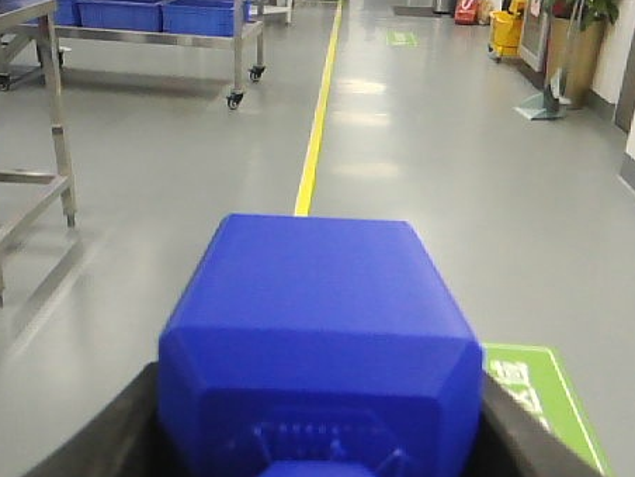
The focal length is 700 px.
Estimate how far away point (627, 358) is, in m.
1.919
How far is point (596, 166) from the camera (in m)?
3.357
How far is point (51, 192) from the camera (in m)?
2.311
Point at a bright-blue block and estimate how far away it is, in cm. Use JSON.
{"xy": [319, 336], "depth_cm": 10.6}
